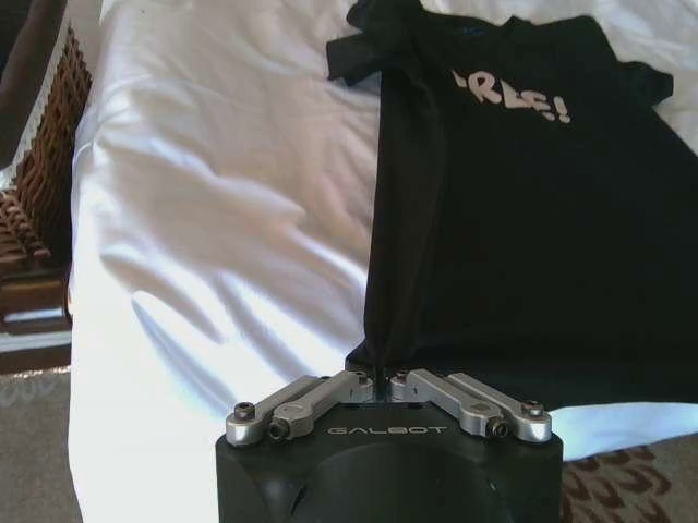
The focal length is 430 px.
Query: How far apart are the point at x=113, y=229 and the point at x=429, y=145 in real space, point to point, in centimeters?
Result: around 26.8 cm
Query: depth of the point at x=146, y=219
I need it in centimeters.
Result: around 29.3 cm
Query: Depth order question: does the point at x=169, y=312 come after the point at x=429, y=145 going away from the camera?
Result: no
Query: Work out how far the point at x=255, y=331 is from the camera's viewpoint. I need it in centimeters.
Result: around 27.2 cm
